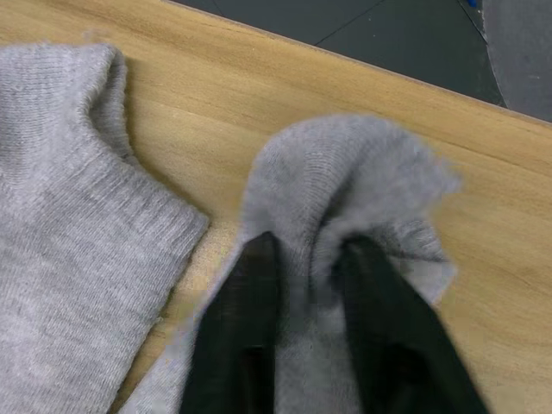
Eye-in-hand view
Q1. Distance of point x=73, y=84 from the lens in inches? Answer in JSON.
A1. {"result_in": 4.1}

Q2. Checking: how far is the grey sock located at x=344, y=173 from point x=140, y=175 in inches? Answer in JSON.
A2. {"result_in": 2.4}

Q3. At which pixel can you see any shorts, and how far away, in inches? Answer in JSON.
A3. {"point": null, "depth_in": null}

